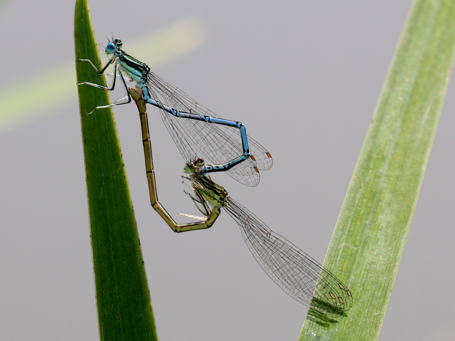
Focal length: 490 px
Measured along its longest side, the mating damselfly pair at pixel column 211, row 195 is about 4.9 centimetres.
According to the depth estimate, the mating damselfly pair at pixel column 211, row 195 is 6.8 centimetres from the camera.
